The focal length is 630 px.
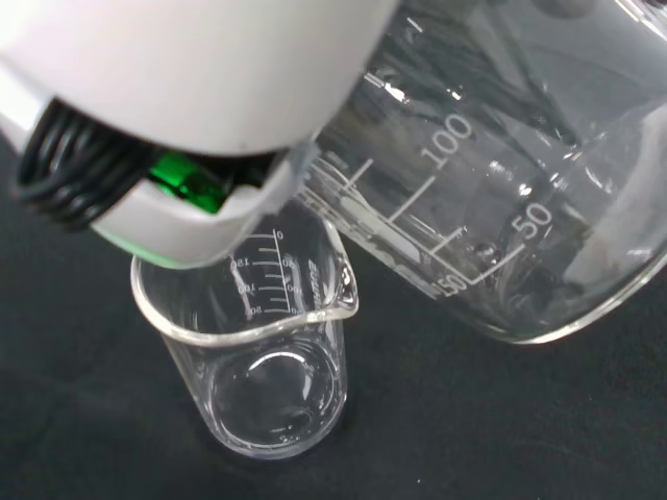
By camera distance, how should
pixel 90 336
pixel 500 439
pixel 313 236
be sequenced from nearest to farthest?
pixel 313 236, pixel 500 439, pixel 90 336

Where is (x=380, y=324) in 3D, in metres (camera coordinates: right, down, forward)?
(0.021, 0.035, 0.299)

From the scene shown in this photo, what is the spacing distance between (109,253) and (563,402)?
0.761ft

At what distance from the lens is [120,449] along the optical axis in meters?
0.268

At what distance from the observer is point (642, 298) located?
0.984ft

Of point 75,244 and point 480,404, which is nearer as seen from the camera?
point 480,404

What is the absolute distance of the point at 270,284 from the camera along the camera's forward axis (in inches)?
10.59

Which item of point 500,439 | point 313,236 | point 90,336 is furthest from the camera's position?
point 90,336

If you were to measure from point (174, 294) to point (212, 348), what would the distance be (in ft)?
0.134

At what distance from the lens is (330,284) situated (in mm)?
212

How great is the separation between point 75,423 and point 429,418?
0.152 meters

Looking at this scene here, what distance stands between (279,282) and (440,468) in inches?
3.90

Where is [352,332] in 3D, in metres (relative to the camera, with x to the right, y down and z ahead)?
(0.008, 0.038, 0.297)

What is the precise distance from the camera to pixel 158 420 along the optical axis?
0.275 metres

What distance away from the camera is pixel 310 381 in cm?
27.6

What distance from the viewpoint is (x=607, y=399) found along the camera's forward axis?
0.270 metres

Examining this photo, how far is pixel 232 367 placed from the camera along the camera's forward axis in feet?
0.921

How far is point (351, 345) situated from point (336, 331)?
0.060 feet

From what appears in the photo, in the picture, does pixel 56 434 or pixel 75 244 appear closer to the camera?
pixel 56 434

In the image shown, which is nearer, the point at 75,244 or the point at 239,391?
the point at 239,391

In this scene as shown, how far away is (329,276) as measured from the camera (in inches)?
8.49

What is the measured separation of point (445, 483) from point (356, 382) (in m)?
0.056

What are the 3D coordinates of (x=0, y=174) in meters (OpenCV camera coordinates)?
(-0.198, -0.045, 0.378)
